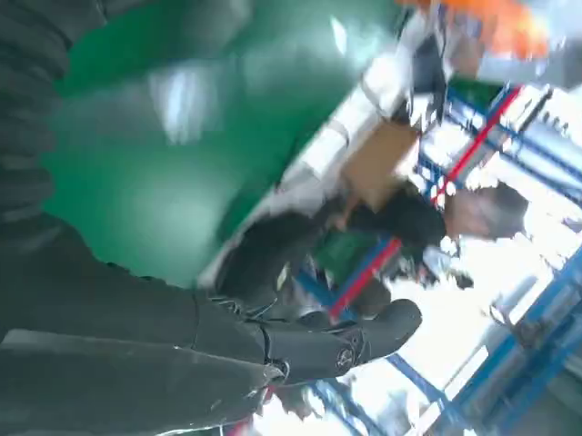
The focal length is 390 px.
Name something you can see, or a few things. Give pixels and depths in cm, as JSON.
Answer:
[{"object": "green counter", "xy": [172, 136], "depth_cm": 48.8}]

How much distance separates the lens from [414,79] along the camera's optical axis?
0.99 meters

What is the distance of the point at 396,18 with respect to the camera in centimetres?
71.2

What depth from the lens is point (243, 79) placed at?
1.693ft

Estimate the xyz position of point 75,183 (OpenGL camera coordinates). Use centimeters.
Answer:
(-22.4, 3.7, -42.8)

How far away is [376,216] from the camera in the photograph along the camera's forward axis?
1.17 metres

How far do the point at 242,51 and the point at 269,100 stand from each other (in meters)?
0.12

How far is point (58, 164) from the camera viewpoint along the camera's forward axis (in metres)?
0.40

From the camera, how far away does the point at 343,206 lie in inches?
45.61

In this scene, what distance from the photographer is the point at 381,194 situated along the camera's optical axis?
3.632ft

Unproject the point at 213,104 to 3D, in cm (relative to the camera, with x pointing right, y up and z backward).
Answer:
(-9.7, 14.3, -50.7)

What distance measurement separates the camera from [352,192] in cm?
113.5
